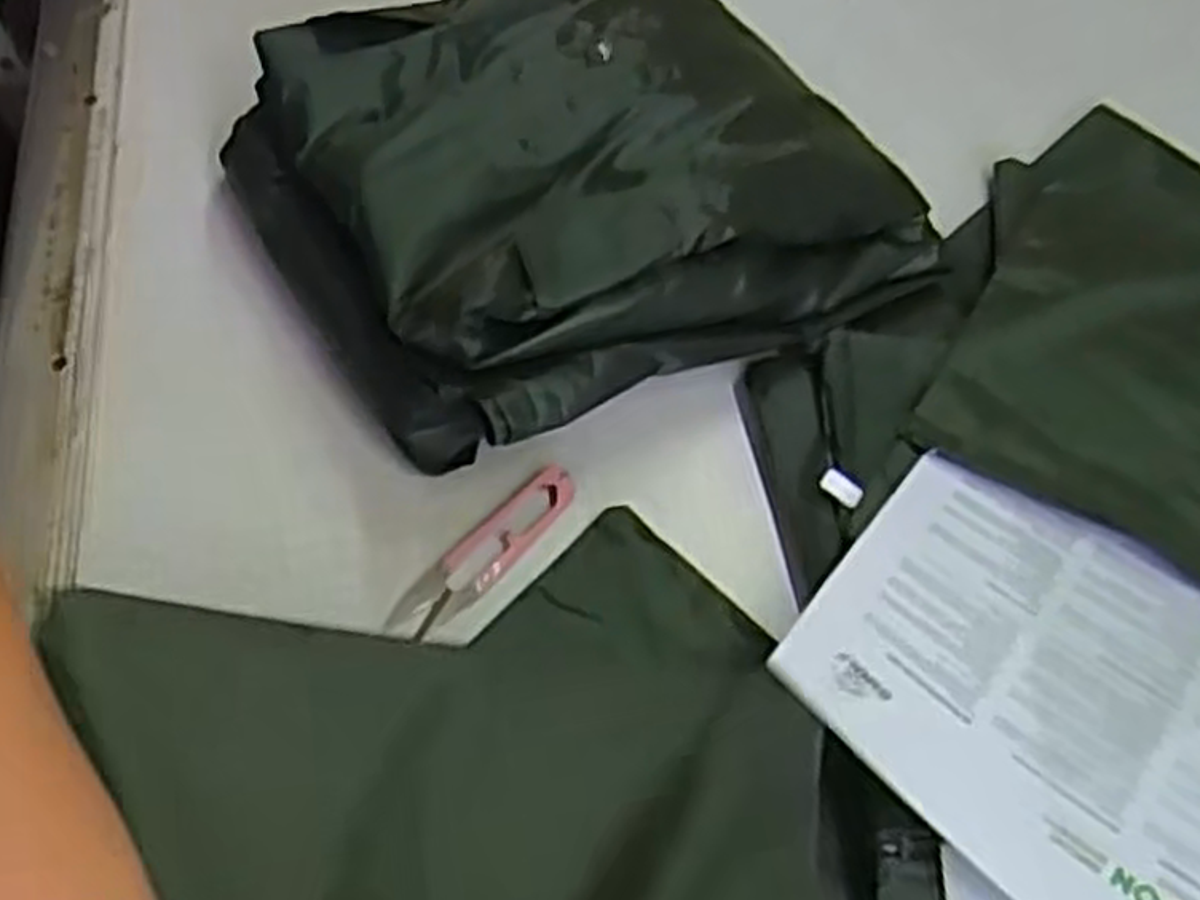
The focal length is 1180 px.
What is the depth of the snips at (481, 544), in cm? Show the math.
Opposite edges: (396, 638), (569, 473)
Real size ~ 10.3 cm
Size in the image = sqrt((569 - 396)**2 + (638 - 473)**2) = 239 px
Depth = focal length * real size / size in the image = 1180 * 10.3 / 239 = 50.9 cm
